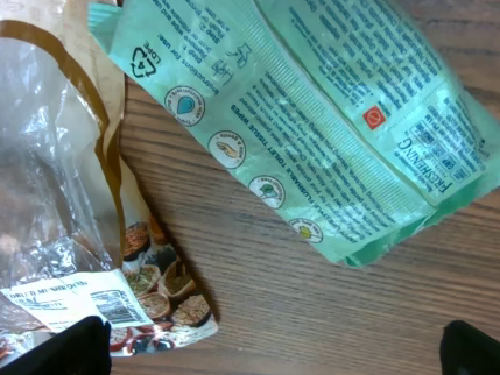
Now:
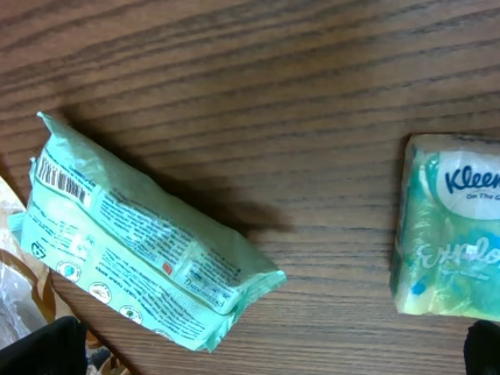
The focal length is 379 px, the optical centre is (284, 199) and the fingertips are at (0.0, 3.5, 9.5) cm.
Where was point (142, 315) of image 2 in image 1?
[287, 193]
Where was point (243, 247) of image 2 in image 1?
[480, 111]
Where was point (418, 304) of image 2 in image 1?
out of view
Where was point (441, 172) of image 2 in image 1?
out of view
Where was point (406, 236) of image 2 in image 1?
out of view
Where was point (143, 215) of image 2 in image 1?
[374, 13]
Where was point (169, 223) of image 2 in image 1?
[413, 35]
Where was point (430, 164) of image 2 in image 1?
out of view
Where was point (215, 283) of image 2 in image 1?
[453, 151]
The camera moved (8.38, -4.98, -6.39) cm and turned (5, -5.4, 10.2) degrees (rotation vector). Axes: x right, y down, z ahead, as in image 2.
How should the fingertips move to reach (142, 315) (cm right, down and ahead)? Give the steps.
Same point in image 1: (287, 193)
Lens distortion: small
Corrected for the turn = (287, 193) rotated by (-5, 5.4, -10.2) degrees = (325, 222)
Parallax in x = 325 - 142 = 183 px
Pixels from centre = 325 - 284 = 41 px
Depth = (focal length × move right - pixels from centre × move ahead) / parallax = (379 × 8.38 - 41 × (-6.39)) / 183 = (3176.02 - (-261.99)) / 183 = 3438.01 / 183 = 18.8 cm
Right of the camera = (x - centre x) × depth / focal length = (142 - 284) × 18.8 / 379 = -7.0 cm
Down from the camera = (y - centre y) × depth / focal length = (315 - 199) × 18.8 / 379 = 5.8 cm
From the fingertips = (right, down, depth) - fingertips = (-7.0, 5.8, 18.8) - (0.0, 3.5, 9.5) = (-7.0, 2.3, 9.3) cm
Between the fingers? no
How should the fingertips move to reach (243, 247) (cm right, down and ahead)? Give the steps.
Same point in image 1: (480, 111)
Lens distortion: small
Corrected for the turn = (480, 111) rotated by (-5, 5.4, -10.2) degrees = (506, 104)
Parallax in x = 506 - 243 = 263 px
Pixels from centre = 506 - 284 = 222 px
Depth = (focal length × move right - pixels from centre × move ahead) / parallax = (379 × 8.38 - 222 × (-6.39)) / 263 = (3176.02 - (-1418.58)) / 263 = 4594.6 / 263 = 17.5 cm
Right of the camera = (x - centre x) × depth / focal length = (243 - 284) × 17.5 / 379 = -1.9 cm
Down from the camera = (y - centre y) × depth / focal length = (247 - 199) × 17.5 / 379 = 2.2 cm
From the fingertips = (right, down, depth) - fingertips = (-1.9, 2.2, 17.5) - (0.0, 3.5, 9.5) = (-1.9, -1.3, 8.0) cm
Between the fingers? no
